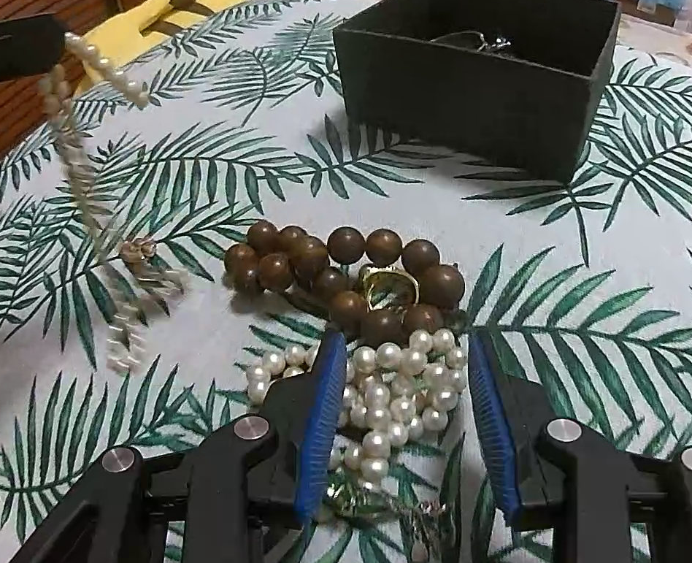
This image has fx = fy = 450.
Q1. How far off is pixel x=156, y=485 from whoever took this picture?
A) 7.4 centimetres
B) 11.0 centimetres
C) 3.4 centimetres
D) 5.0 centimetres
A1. A

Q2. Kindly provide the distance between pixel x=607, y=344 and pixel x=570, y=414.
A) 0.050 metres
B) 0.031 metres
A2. B

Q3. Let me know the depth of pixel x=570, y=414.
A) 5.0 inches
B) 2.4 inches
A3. A

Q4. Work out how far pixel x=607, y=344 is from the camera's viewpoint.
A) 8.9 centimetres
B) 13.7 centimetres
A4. B

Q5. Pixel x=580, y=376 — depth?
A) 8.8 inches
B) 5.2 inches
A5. B

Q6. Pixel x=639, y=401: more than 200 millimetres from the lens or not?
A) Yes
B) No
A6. B

